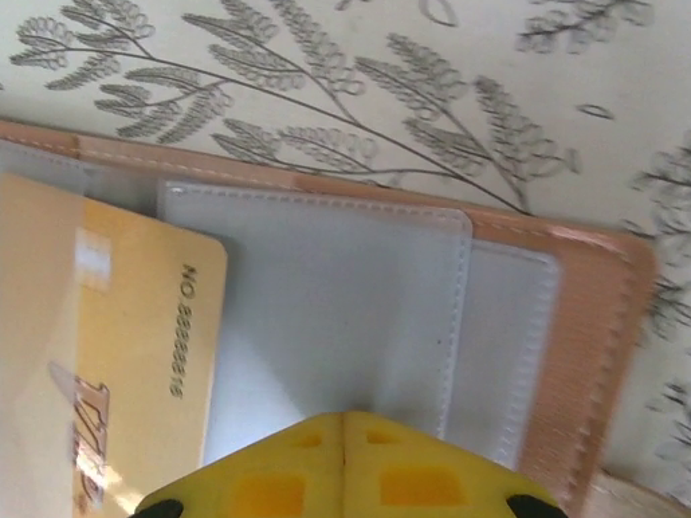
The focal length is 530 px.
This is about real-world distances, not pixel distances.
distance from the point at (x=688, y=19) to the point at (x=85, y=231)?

About 109 millimetres.

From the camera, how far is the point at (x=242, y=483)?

About 71 millimetres.

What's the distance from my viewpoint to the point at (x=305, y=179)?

About 94 millimetres.

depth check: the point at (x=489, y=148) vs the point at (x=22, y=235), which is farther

The point at (x=22, y=235).

